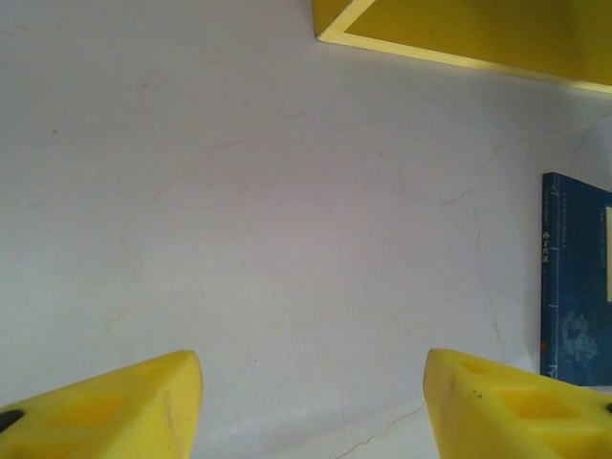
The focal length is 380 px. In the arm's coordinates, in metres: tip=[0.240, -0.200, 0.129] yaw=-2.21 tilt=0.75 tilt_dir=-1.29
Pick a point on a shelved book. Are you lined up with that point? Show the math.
Shelved book: at (577, 207)
Spot straight below the gripper: (205, 322)
Offset right in the image: about 0.332 m
Offset up in the image: about 0.082 m
Image right, in the arm's axes = (cos(yaw), sin(yaw)) = (cos(-2.21), sin(-2.21)) = (-0.597, -0.803)
Image up, in the arm's axes = (-sin(yaw), cos(yaw)) = (0.803, -0.597)
Move = offset right * image right + offset up * image up = 0.332 * (-0.597, -0.803) + 0.082 * (0.803, -0.597) = (-0.132, -0.316) m
Goal = tip + move = (0.240, -0.200) + (-0.132, -0.316) = (0.108, -0.516) m
Distance to move = sqrt((-0.132)^2 + (-0.316)^2) = 0.342 m
Lined up (within 0.02 m)? 0.342 >= 0.02, so no
